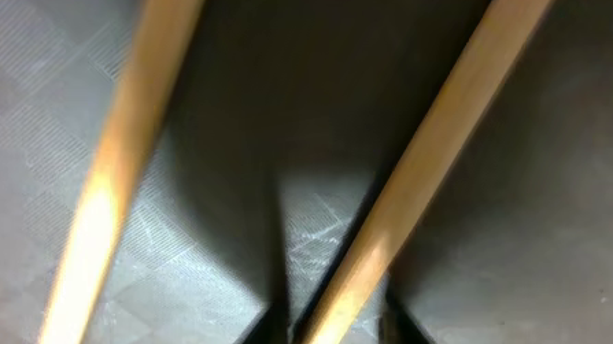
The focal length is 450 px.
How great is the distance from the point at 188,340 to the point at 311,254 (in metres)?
0.037

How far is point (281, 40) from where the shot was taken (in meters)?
0.066

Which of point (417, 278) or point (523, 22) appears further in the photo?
point (417, 278)

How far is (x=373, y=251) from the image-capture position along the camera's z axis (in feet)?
0.280

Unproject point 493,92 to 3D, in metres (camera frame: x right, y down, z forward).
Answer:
(0.030, -0.013, 0.070)

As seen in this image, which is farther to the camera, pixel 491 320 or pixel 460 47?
pixel 491 320

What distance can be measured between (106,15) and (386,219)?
0.056m

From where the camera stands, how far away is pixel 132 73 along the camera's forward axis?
0.069 m

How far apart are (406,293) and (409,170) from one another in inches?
1.17

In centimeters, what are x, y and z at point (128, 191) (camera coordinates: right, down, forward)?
(-3.1, 0.3, 8.0)

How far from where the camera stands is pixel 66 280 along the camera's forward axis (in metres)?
0.092

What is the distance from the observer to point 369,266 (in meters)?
0.087

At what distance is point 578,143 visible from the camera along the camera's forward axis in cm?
7.4

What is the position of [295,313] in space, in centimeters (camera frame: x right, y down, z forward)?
(-0.2, 3.0, 9.5)

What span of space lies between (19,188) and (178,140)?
0.032 meters

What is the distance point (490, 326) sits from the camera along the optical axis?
0.316 feet

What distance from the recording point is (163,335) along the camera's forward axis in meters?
0.099

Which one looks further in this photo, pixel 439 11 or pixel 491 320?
pixel 491 320

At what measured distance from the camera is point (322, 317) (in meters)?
0.093

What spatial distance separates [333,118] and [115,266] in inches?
2.09
